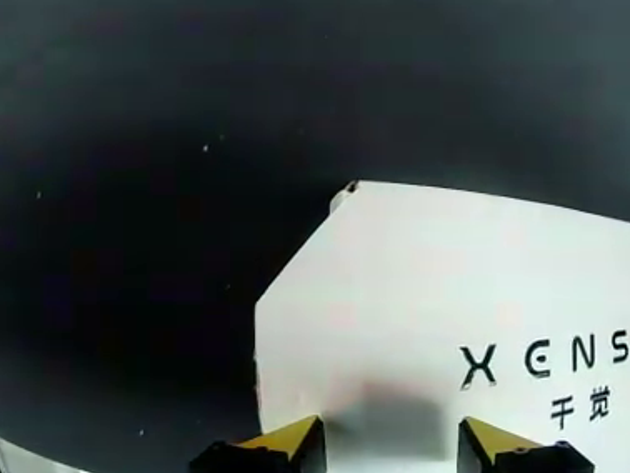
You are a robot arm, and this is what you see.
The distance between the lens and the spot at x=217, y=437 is 0.152 metres.
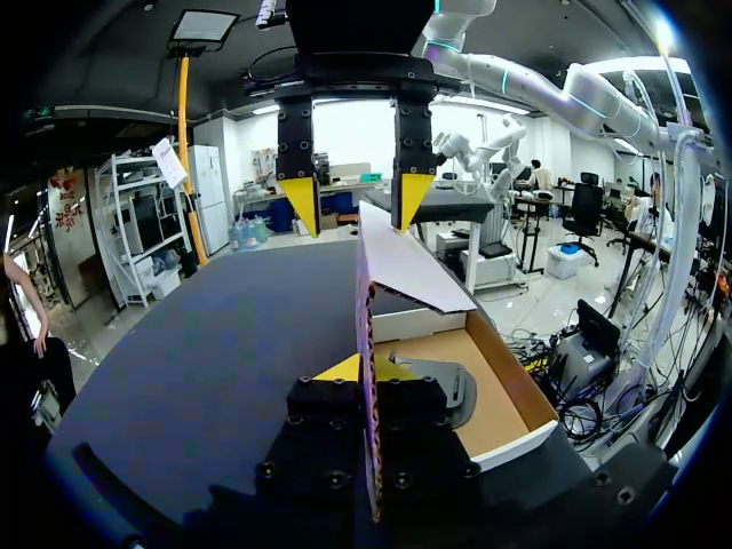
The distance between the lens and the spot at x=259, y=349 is 0.287 metres.
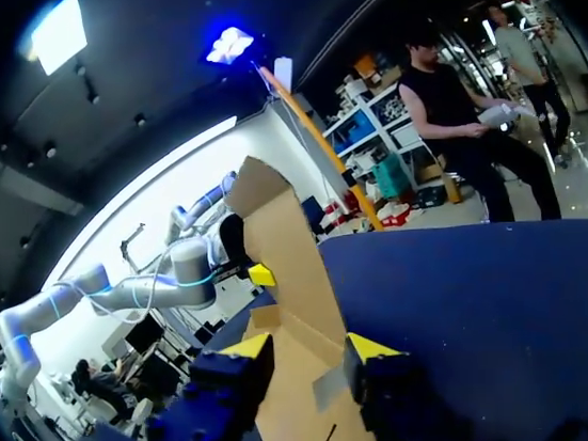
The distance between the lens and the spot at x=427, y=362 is 0.194 metres.
